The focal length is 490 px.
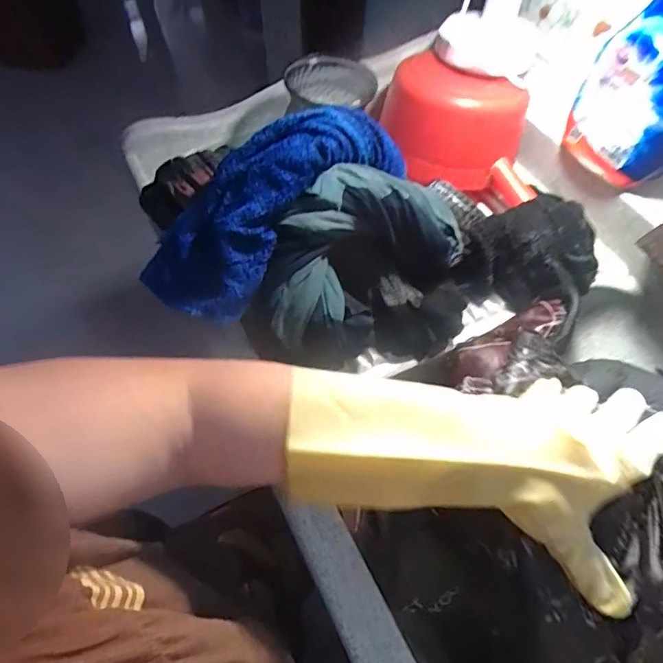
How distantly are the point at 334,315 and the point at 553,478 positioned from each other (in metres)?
0.202

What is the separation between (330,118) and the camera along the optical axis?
389 millimetres

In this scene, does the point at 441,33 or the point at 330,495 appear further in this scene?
the point at 441,33

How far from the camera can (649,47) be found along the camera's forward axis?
1.461ft

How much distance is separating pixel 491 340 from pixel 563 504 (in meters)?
0.206

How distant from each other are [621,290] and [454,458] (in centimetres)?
40.2

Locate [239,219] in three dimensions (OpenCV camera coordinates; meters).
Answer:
(-0.067, -0.082, 0.356)

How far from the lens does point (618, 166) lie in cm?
51.5

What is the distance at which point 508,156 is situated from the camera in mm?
568

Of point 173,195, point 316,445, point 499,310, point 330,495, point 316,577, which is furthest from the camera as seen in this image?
point 499,310

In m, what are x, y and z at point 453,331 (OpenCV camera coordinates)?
(0.121, 0.000, 0.487)

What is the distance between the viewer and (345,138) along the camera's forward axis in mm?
399

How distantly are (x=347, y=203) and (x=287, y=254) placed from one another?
0.066m

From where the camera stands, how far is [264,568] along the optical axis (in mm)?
524

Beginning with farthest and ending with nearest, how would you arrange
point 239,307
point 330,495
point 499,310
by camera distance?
point 499,310 → point 239,307 → point 330,495

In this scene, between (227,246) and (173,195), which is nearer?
(227,246)

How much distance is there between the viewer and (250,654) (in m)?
0.275

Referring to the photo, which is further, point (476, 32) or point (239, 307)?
point (476, 32)

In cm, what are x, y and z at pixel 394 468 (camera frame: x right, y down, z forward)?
(3.7, 8.0, 28.5)

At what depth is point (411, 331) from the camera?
1.543 ft

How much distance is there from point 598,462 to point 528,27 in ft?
1.726

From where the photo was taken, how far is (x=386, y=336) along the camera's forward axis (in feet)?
1.528

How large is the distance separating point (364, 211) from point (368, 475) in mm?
221
